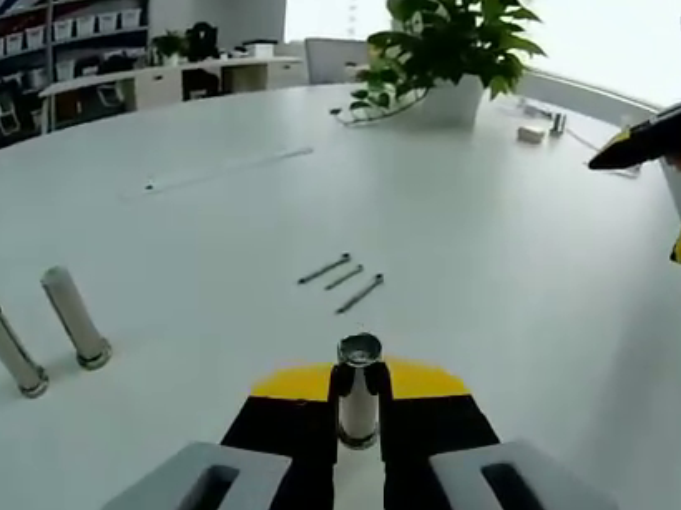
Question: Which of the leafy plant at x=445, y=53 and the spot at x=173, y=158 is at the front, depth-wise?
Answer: The spot at x=173, y=158 is closer to the camera.

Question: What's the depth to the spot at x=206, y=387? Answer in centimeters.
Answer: I'd say 18.0 centimeters.

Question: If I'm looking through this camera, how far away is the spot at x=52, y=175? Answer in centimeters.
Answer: It's 41.7 centimeters away.

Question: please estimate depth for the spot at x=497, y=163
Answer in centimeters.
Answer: Close to 54.0 centimeters.

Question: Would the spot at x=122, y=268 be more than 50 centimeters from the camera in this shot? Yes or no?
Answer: No

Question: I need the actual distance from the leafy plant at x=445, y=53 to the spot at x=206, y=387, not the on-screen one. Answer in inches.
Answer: Straight line: 29.7 inches.

